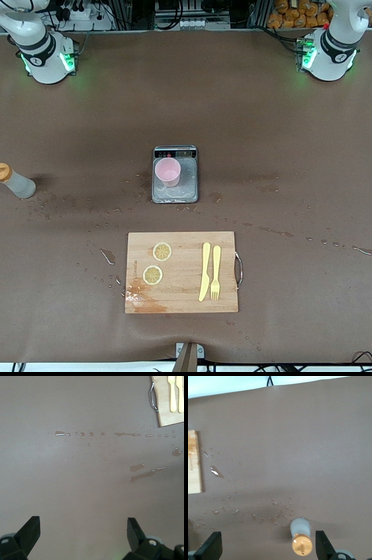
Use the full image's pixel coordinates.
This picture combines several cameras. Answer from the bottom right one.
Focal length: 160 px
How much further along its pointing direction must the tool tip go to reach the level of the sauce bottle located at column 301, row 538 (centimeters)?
25.1 cm.
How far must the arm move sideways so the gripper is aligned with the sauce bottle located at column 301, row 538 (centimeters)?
7.3 cm to the right.
